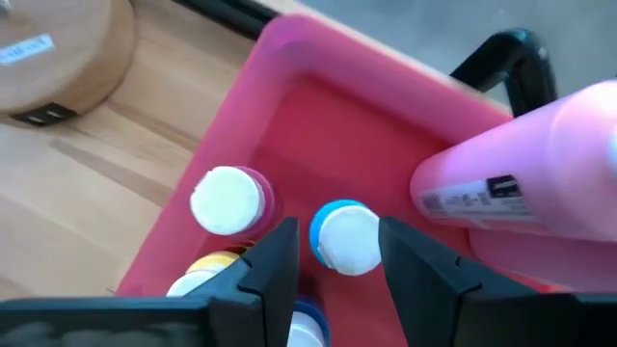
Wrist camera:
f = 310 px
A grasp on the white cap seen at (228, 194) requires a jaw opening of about 26 mm.
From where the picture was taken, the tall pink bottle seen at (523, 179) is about 105 mm away.
